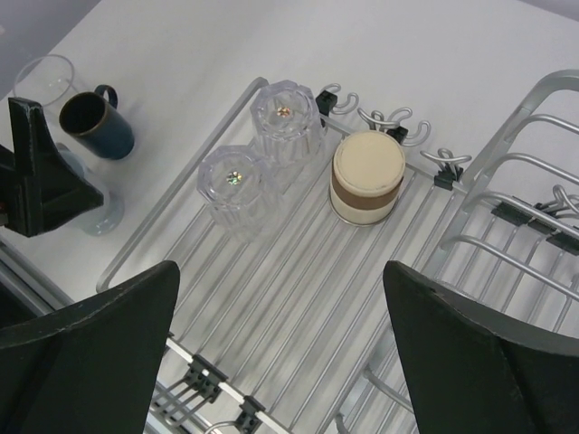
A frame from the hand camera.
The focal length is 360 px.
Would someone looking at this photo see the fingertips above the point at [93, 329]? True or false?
True.

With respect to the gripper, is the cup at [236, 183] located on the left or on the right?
Left.

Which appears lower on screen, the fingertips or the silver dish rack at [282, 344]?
The silver dish rack at [282, 344].

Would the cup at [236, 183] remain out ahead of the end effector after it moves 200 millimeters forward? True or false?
False.

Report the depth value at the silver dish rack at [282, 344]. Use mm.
401 millimeters.

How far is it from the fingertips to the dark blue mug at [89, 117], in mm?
440 millimeters.

